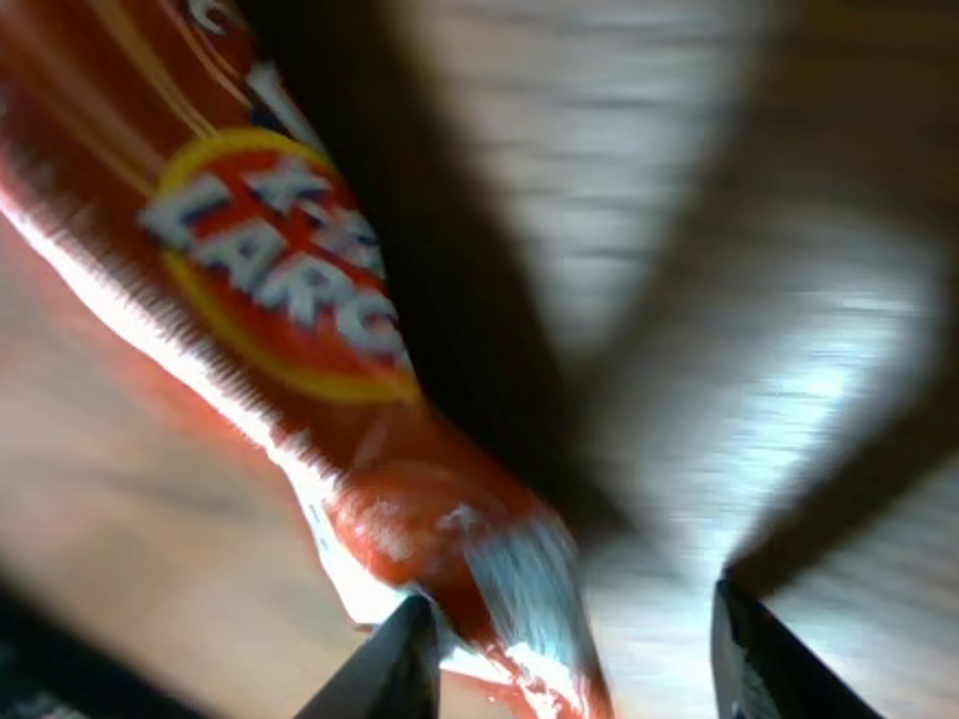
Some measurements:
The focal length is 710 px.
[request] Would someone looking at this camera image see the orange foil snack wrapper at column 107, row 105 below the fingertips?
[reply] no
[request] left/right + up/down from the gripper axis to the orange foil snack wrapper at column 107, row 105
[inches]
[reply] 1.8 to the left and 2.7 up
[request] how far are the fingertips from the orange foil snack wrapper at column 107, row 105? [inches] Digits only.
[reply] 3.2
